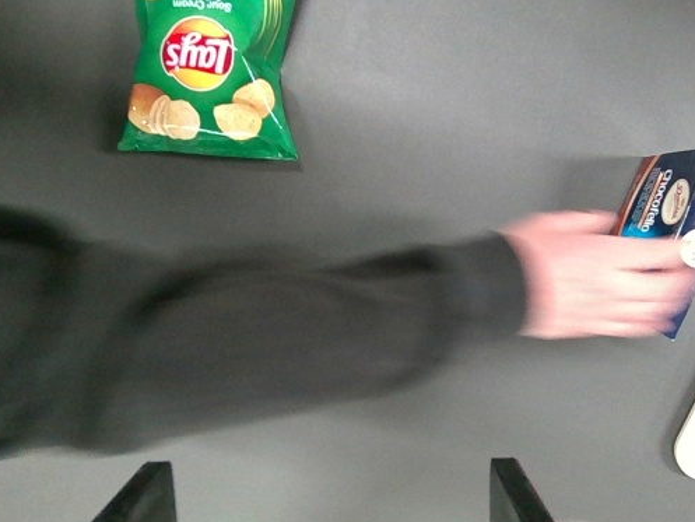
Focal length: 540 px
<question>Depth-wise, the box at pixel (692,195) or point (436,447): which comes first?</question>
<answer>the box at pixel (692,195)</answer>
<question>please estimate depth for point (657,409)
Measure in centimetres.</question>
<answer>~53.1 cm</answer>
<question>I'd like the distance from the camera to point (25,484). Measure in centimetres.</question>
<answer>~56.7 cm</answer>
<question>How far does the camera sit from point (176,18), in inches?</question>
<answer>~17.4 in</answer>
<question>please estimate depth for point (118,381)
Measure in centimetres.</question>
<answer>~28.7 cm</answer>
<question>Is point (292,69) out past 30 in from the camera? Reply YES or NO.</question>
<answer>NO</answer>
